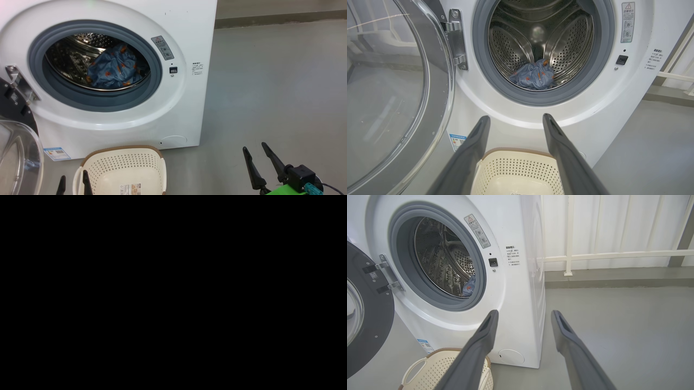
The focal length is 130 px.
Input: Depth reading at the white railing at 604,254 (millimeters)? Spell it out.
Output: Nine hundred fifty-three millimetres.
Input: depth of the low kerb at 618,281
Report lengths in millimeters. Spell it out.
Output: Nine hundred seventy-eight millimetres.
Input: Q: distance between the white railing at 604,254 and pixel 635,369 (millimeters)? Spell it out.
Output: Seven hundred sixty-one millimetres.
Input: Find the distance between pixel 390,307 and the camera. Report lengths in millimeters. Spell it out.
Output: Four hundred thirty millimetres.
